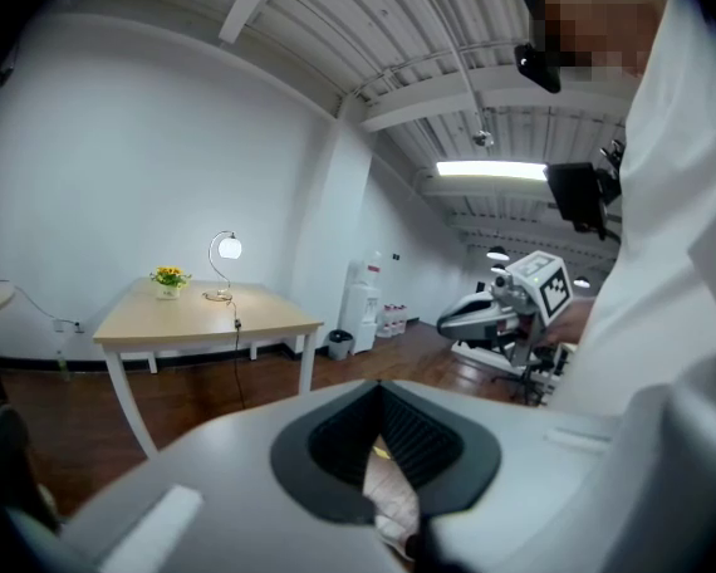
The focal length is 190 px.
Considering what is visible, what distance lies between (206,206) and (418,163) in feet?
10.256

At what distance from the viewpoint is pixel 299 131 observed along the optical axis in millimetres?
1470

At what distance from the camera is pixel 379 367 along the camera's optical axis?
2.075m

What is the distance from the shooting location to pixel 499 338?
21.3 cm

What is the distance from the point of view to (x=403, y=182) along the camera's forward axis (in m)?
2.779

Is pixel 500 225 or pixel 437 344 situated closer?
pixel 437 344

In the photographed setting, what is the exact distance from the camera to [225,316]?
0.776 m

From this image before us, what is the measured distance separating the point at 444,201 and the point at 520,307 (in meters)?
4.759

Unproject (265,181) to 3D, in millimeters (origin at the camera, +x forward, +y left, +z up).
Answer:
(1418, 794, 896)

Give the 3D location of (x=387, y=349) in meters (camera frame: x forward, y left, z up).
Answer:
(2.606, -0.418, -0.908)

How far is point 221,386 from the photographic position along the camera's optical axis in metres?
1.167

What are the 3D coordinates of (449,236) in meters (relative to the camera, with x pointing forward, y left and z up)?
(4.922, -2.557, 1.405)

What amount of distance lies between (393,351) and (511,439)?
107.89 inches

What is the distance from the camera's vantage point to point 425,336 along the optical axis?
11.695 ft

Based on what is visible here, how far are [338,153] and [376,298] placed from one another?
1652 millimetres

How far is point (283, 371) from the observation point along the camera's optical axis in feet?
5.195

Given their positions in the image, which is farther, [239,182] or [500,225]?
[500,225]

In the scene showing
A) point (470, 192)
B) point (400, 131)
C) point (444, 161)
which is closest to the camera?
point (444, 161)

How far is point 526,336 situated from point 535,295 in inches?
2.50

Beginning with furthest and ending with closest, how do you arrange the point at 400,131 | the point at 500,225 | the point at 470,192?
1. the point at 500,225
2. the point at 470,192
3. the point at 400,131

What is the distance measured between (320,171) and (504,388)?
128.13 inches

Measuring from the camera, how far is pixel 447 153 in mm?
2292
